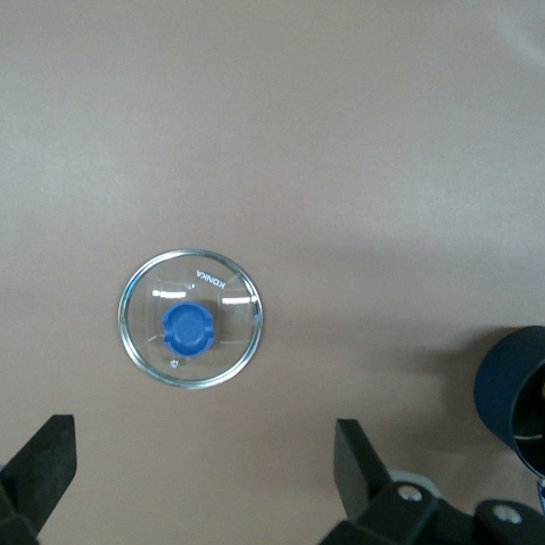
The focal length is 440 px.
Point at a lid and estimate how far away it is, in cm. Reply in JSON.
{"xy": [190, 310], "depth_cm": 48.5}
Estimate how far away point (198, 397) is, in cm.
55.4
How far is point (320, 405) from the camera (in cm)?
55.9
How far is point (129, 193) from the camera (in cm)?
51.5
